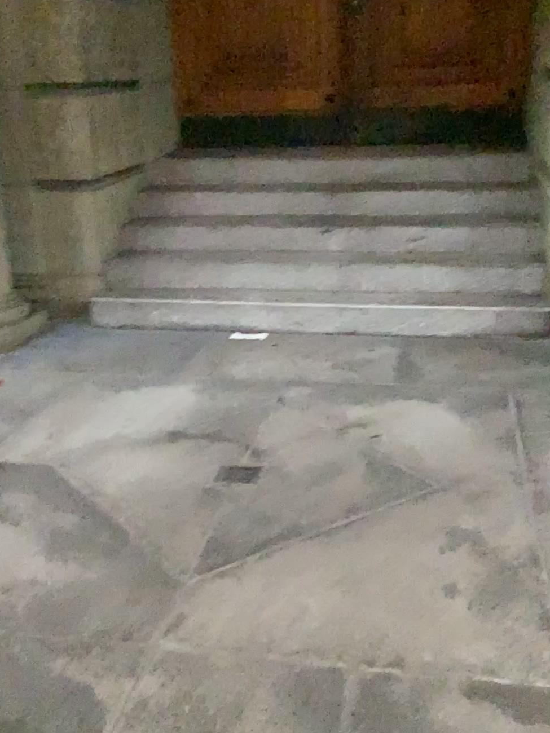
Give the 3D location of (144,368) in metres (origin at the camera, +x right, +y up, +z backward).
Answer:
(-0.63, -0.01, -4.29)

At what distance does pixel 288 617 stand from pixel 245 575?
24 centimetres

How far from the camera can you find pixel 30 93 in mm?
4803

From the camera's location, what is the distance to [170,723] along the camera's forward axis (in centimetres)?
199

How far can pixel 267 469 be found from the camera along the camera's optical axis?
322cm

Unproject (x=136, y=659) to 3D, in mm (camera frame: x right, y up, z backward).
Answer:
(-340, -718, -2203)

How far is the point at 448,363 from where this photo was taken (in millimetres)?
4256

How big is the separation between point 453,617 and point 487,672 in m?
0.23

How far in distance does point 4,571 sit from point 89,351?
2050 mm

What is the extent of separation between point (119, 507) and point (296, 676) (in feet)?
3.42

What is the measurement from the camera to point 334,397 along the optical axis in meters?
3.87

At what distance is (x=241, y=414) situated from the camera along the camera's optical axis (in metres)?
3.73

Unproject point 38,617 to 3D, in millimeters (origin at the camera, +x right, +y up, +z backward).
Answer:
(-625, -665, -2379)

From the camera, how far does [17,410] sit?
383 cm

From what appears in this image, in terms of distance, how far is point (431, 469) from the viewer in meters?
3.19

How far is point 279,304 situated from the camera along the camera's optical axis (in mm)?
4898
